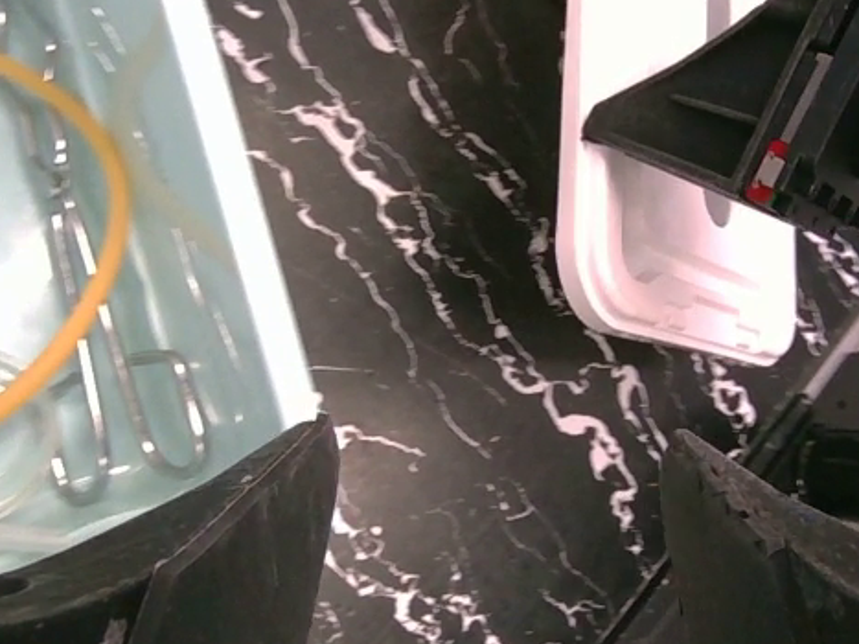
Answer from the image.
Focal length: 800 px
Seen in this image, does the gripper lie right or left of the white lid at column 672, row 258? Left.
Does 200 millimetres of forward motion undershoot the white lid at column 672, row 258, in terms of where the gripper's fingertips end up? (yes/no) No.
